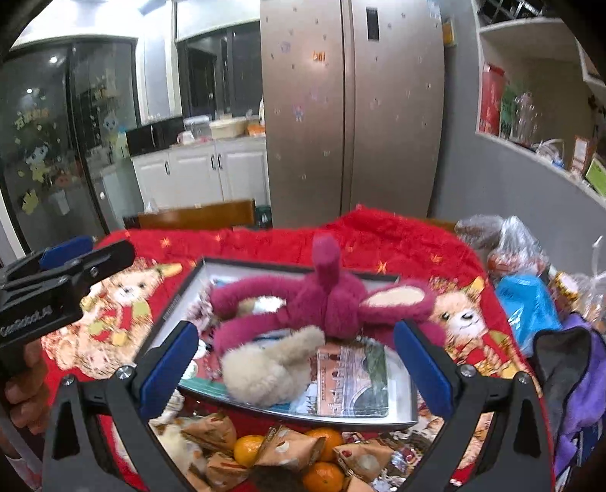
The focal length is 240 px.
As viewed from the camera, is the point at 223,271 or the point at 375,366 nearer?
the point at 375,366

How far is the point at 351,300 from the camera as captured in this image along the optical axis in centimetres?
22.5

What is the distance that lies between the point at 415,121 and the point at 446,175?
330 millimetres

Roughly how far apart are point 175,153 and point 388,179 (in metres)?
1.539

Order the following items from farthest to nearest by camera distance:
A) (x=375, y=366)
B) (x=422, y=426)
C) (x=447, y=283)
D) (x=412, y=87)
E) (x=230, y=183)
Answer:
(x=230, y=183) → (x=412, y=87) → (x=447, y=283) → (x=375, y=366) → (x=422, y=426)

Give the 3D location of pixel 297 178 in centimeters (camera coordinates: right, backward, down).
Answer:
(-2.9, -119.9, -35.2)

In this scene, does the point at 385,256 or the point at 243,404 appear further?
the point at 385,256

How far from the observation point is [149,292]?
341 millimetres

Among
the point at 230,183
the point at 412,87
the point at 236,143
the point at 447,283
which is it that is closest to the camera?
the point at 447,283

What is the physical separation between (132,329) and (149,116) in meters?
2.335

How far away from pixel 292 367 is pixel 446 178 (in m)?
1.237

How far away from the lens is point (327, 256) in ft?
0.744

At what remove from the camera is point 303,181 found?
1.204 m

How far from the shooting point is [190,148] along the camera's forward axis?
152.7 centimetres

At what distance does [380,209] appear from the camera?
1.228 meters

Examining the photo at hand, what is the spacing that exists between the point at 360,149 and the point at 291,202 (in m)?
0.473

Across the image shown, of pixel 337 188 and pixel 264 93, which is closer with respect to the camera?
pixel 264 93

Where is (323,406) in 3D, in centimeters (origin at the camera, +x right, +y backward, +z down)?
(2.2, -20.1, 16.5)

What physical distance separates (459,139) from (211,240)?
3.751 feet

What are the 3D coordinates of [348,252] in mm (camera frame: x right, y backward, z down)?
(84, -428, 12)

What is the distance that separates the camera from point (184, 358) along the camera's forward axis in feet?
0.291

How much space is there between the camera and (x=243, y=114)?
5.773 feet

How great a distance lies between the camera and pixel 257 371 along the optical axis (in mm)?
179
